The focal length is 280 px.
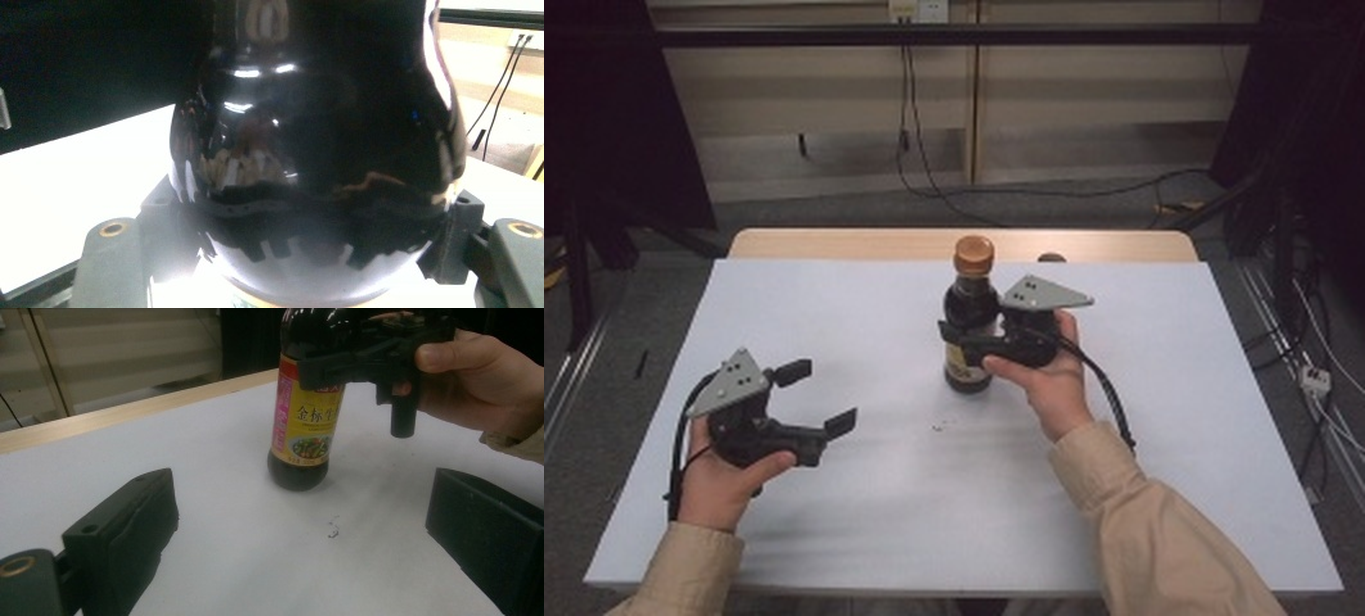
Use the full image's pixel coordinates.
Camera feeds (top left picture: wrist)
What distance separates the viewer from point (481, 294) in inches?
2.72

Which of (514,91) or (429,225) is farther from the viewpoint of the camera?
(514,91)

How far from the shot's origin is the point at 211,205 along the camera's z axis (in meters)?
0.06

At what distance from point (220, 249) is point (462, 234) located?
65 mm

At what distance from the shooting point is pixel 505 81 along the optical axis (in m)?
1.06

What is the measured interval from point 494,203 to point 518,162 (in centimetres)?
121.4

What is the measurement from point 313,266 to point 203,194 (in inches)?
1.16

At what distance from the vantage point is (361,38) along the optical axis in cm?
4.7

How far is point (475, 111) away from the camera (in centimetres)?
117.1

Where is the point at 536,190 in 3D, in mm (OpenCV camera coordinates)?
(281, 39, 293)

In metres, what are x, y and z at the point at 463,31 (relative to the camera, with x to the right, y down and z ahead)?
(0.760, -0.483, 1.093)

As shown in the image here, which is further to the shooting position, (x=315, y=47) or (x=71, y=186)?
(x=71, y=186)

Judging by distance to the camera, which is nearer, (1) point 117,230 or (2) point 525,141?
(1) point 117,230

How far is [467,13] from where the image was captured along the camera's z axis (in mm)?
804

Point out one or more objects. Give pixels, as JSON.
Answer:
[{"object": "glossy black glass", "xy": [315, 160]}]

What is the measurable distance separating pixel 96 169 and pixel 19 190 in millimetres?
73

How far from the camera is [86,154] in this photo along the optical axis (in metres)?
0.35

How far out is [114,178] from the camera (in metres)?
0.31
